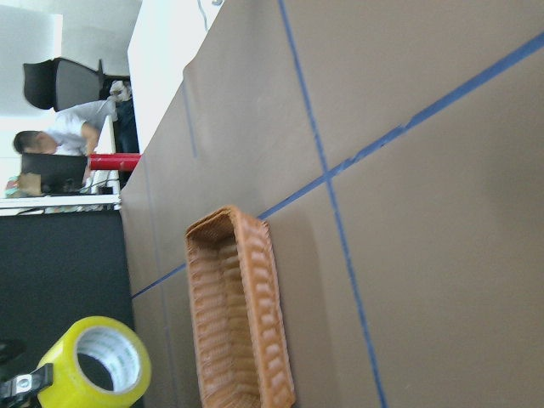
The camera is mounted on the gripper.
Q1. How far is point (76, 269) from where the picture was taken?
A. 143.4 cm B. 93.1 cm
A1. A.

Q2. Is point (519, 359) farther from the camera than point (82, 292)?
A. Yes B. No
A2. B.

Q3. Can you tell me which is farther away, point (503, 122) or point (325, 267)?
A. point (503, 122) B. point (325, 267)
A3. B.

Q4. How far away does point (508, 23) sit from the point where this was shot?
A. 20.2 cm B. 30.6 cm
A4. B.

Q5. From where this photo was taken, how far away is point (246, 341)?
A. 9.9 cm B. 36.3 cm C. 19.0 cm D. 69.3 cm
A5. D.

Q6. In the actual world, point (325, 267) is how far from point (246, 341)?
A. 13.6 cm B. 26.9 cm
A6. B.

